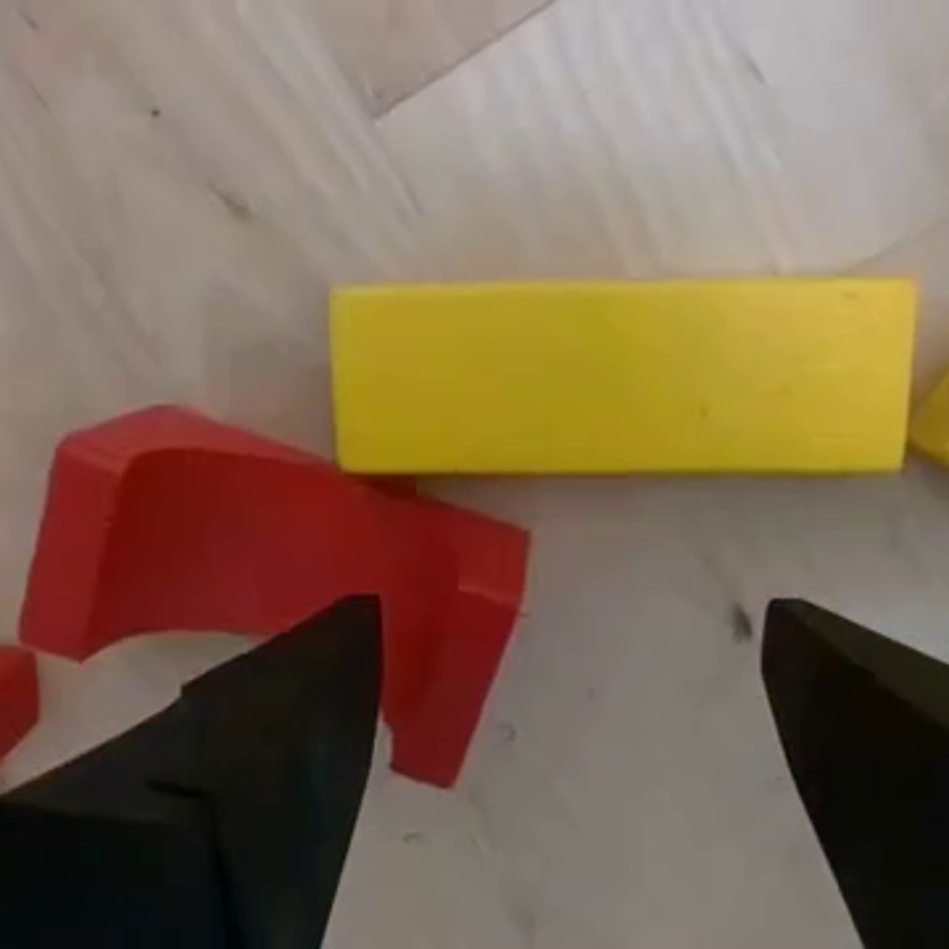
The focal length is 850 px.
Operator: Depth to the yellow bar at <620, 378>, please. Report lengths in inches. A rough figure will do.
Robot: 4 in
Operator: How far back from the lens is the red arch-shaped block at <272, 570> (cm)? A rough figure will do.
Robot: 12 cm
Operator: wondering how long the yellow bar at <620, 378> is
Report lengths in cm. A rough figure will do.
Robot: 7 cm
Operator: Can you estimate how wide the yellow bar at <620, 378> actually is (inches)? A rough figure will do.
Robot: 1 in
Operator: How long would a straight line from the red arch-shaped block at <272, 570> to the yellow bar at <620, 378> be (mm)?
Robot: 55 mm
